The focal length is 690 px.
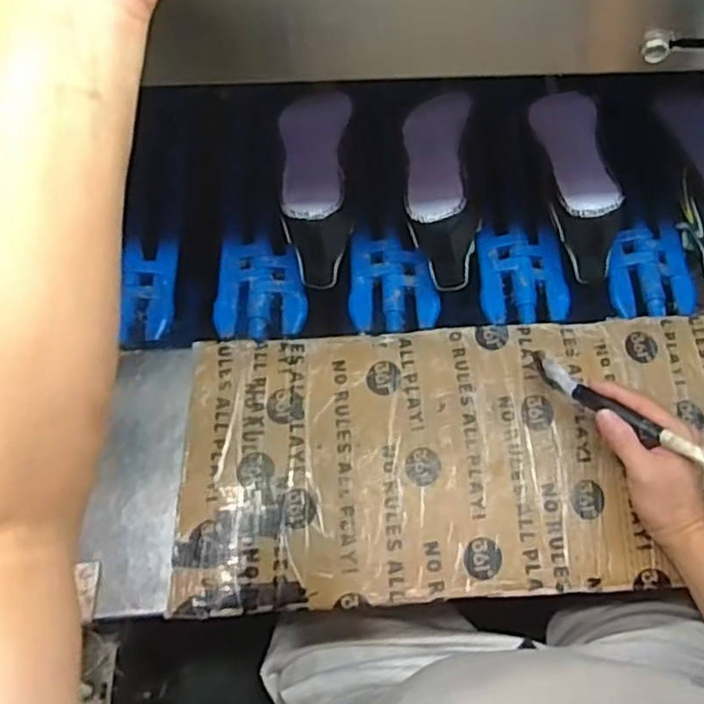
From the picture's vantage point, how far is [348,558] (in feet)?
2.007

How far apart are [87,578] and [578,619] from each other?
0.477 metres

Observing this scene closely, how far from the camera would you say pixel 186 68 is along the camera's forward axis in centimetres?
57.6

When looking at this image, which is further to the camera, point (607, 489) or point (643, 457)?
point (607, 489)

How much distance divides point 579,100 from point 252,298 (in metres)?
0.436

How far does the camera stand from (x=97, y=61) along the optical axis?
30.9 centimetres

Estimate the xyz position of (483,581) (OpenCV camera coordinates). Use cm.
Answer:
(11.6, 19.5, 59.1)

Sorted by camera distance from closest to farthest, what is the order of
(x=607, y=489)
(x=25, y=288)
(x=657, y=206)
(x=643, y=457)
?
(x=25, y=288) < (x=643, y=457) < (x=607, y=489) < (x=657, y=206)

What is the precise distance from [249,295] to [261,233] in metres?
0.079

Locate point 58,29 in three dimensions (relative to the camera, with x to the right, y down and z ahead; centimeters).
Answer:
(-12.0, -13.5, 29.8)

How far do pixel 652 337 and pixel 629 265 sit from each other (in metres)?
0.106

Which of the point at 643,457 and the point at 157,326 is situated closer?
the point at 643,457

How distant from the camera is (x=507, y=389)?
0.643 m

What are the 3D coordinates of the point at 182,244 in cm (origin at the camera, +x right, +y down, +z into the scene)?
(-18.1, -12.1, 78.6)

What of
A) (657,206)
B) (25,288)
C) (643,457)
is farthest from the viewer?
(657,206)

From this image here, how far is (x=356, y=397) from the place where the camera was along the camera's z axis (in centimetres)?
65.8

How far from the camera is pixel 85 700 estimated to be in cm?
63.9

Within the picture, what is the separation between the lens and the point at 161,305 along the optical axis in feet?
2.492

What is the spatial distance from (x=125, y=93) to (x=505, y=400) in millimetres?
434

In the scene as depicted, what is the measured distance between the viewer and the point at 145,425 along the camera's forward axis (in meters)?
0.677

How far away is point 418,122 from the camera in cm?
75.6

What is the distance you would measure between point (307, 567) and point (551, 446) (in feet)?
0.785

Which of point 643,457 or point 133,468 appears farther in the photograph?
point 133,468
